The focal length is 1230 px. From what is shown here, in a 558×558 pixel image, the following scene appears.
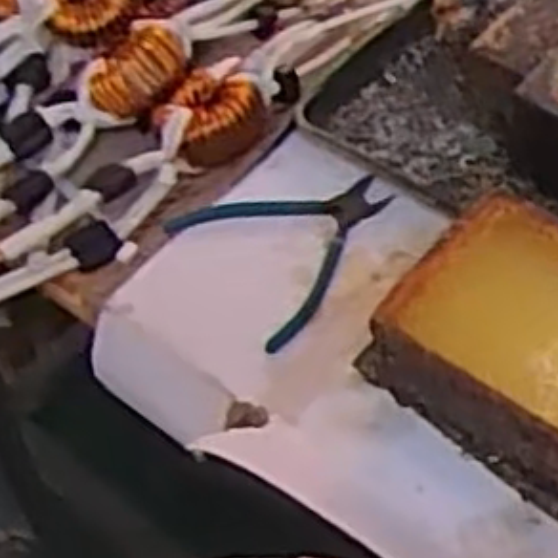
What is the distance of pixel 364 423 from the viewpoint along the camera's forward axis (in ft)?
2.399

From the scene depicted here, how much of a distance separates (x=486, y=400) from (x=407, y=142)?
0.867 ft

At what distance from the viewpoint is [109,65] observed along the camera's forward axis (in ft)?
2.913

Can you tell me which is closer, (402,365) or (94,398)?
(402,365)

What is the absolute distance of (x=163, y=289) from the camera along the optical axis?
80.4cm

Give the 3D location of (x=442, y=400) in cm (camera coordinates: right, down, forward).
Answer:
(9.4, 6.9, 70.1)

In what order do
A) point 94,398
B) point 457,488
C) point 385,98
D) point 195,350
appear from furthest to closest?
point 94,398 → point 385,98 → point 195,350 → point 457,488

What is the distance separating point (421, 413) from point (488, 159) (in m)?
0.221

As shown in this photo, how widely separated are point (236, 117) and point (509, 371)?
0.299 metres

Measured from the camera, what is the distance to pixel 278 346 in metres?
0.763

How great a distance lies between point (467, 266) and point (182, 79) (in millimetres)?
283

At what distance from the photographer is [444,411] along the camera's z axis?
2.317ft

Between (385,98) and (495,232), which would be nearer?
(495,232)

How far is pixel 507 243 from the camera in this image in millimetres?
740

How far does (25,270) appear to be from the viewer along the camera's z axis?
0.843m

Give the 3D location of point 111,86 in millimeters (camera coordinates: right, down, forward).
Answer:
(-120, -138, 891)

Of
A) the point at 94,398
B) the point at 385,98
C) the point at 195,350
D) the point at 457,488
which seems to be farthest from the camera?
the point at 94,398

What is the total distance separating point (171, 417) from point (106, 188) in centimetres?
17.2

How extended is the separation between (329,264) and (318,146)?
10.7 cm

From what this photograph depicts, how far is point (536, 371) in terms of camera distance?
0.697 meters

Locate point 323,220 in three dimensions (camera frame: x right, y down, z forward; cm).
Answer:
(3.1, -4.0, 83.3)

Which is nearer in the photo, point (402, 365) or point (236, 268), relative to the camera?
point (402, 365)

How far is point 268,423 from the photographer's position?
0.735 m
